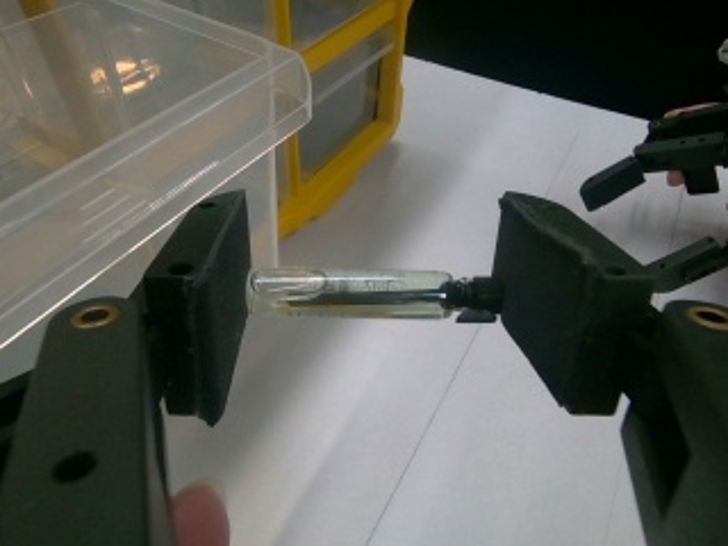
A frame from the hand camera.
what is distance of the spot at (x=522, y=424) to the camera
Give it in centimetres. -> 26.9 centimeters
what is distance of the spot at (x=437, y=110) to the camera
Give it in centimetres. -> 48.4 centimeters
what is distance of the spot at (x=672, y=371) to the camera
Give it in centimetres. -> 7.1 centimeters
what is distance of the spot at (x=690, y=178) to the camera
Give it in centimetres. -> 34.4 centimeters
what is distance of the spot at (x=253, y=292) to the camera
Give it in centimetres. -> 9.4 centimeters
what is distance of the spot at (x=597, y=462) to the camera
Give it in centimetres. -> 25.7 centimeters
